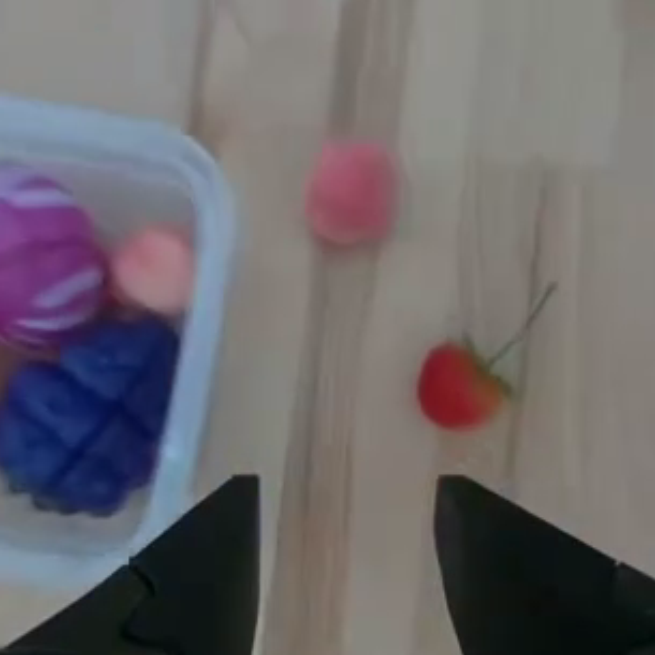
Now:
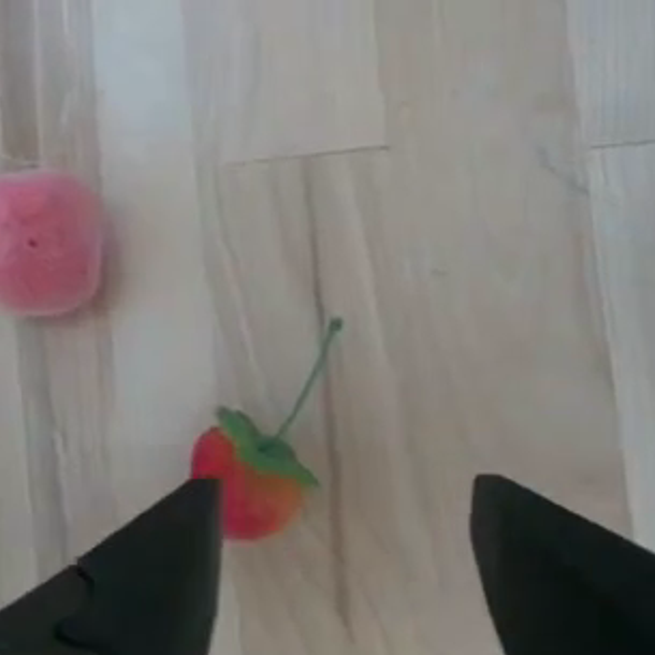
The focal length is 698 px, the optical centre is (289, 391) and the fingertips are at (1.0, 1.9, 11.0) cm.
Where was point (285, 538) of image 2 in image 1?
[478, 434]
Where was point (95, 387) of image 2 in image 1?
[359, 300]
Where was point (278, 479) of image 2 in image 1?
[493, 385]
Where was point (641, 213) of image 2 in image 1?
out of view
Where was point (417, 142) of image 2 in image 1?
[635, 173]
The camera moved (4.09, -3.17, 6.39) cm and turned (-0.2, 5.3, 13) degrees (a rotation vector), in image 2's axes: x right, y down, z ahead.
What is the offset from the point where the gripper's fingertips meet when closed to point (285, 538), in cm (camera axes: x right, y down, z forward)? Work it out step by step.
In image 1: (478, 434)
Lens distortion: small
Without the rotation = (478, 434) rotated by (0.2, -5.3, -13) degrees = (415, 395)
Parallax in y = 395 - 538 = -143 px
Pixels from centre = 395 - 391 = 4 px
Depth = (focal length * move down - pixels from centre * move ahead) / parallax = (698 * (-3.17) - 4 * 6.39) / (-143) = (-2212.66 - 25.56) / (-143) = -2238.22 / (-143) = 15.7 cm
Right of the camera = (x - centre x) * depth / focal length = (285 - 289) * 15.7 / 698 = -0.1 cm
Down from the camera = (y - centre y) * depth / focal length = (538 - 391) * 15.7 / 698 = 3.3 cm
From the fingertips = (right, down, depth) - fingertips = (-0.1, 3.3, 15.7) - (1.0, 1.9, 11.0) = (-1.1, 1.4, 4.7) cm
Would the fingertips close on that exact spot? no
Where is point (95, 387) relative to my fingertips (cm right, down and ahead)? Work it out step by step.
In image 1: (359, 300)
Lens distortion: small
Without the rotation = (359, 300) rotated by (0.2, -5.3, -13) degrees = (272, 292)
Parallax in x = 272 - 95 = 177 px
Pixels from centre = 272 - 289 = -17 px
Depth = (focal length * move right - pixels from centre * move ahead) / parallax = (698 * 4.09 - (-17) * 6.39) / 177 = (2854.82 - (-108.63)) / 177 = 2963.45 / 177 = 16.7 cm
Right of the camera = (x - centre x) * depth / focal length = (95 - 289) * 16.7 / 698 = -4.6 cm
Down from the camera = (y - centre y) * depth / focal length = (387 - 391) * 16.7 / 698 = -0.1 cm
From the fingertips = (right, down, depth) - fingertips = (-4.6, -0.1, 16.7) - (1.0, 1.9, 11.0) = (-5.6, -2.0, 5.7) cm
Would the fingertips close on that exact spot? no
